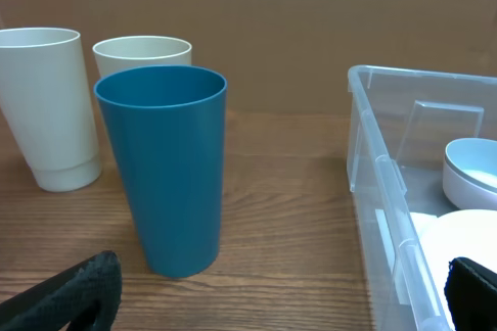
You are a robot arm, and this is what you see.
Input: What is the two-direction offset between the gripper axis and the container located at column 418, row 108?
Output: right 17.1 cm, down 6.7 cm
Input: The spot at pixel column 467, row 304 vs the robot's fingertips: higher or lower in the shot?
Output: lower
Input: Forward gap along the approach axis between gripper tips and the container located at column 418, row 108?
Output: around 33.9 cm
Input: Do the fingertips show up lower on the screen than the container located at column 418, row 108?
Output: yes
